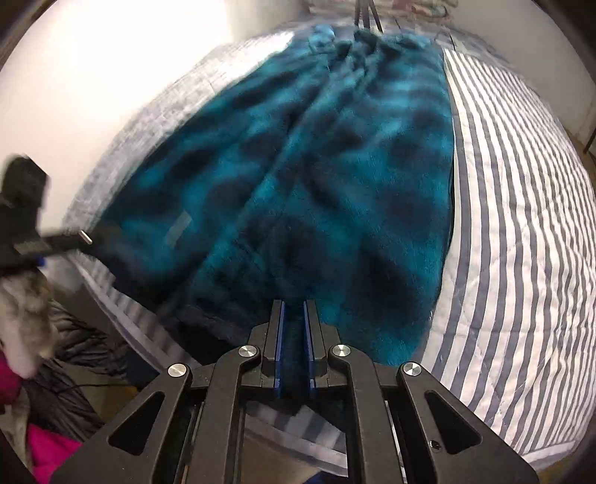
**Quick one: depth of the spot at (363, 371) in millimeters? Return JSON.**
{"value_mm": 68}

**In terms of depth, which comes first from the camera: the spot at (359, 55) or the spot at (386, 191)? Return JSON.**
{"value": "spot at (386, 191)"}

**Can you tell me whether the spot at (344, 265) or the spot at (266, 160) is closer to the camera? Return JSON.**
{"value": "spot at (344, 265)"}

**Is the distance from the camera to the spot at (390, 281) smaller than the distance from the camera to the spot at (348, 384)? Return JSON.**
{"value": false}

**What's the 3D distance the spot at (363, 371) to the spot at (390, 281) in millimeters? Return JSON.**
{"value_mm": 76}

